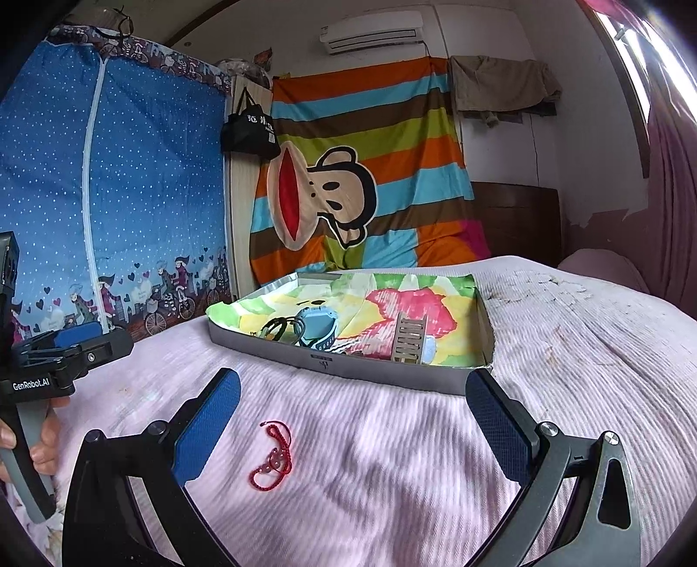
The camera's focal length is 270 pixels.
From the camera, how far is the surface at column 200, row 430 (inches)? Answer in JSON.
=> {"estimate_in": 3}
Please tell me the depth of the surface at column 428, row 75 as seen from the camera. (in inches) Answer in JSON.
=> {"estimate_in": 53}
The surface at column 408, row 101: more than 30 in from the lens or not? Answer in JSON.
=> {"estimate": true}
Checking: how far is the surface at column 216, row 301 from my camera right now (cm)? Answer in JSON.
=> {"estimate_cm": 117}
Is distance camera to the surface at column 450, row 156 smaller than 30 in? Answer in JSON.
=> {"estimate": false}
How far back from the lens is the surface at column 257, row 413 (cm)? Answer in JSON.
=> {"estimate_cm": 21}
